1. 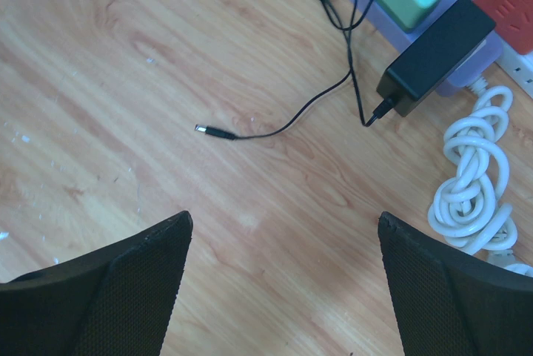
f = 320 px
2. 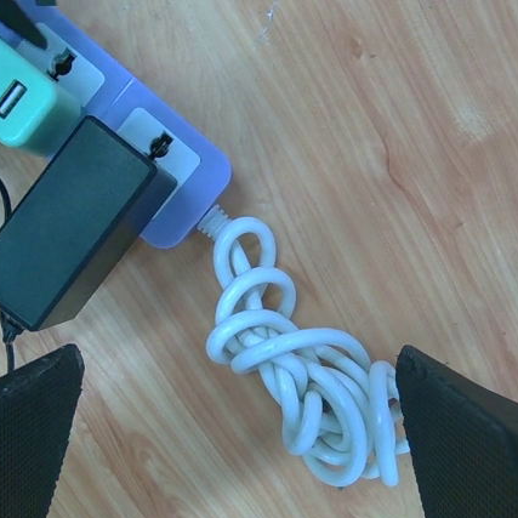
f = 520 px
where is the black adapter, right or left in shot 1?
right
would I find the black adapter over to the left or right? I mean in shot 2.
left
